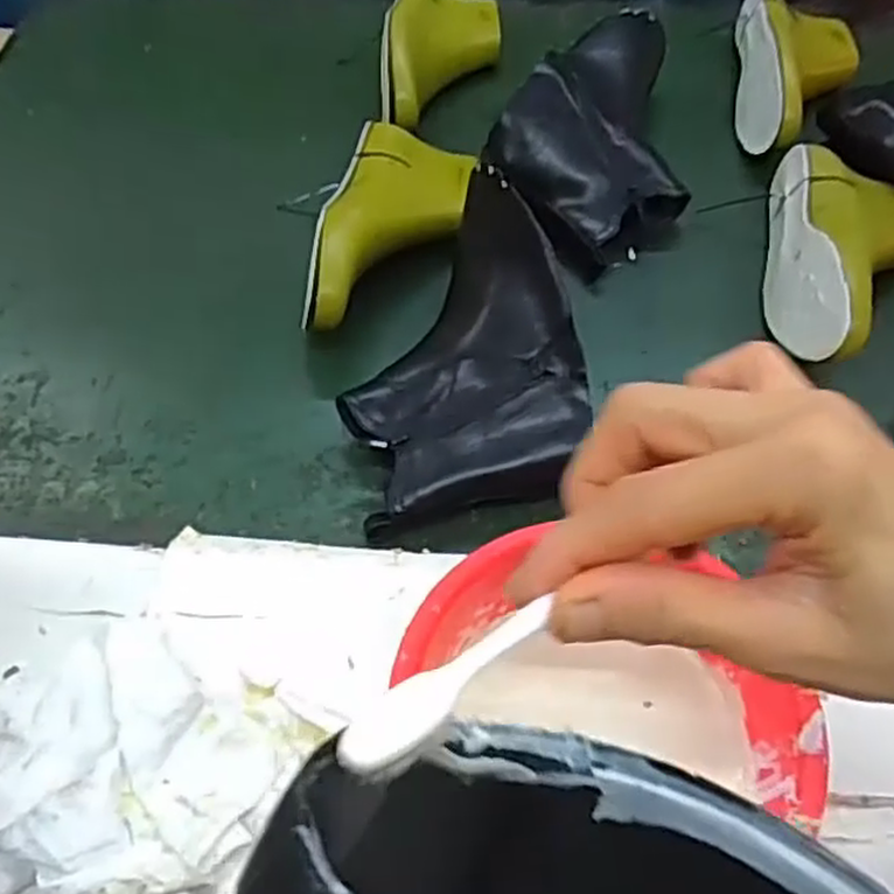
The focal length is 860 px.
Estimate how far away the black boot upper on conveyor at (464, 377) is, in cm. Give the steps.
Endpoints: (474, 172), (555, 490)
Real size ~ 22.5 cm
Size in pixels = sqrt((555 - 474)**2 + (490 - 172)**2) = 328 px
Distance from the camera = focal length * real size / size in pixels = 860 * 22.5 / 328 = 59.0 cm
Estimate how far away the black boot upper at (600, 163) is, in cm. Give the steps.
Endpoints: (484, 161), (661, 22)
Real size ~ 19.3 cm
Size in pixels = sqrt((661 - 484)**2 + (161 - 22)**2) = 225 px
Distance from the camera = focal length * real size / size in pixels = 860 * 19.3 / 225 = 73.8 cm
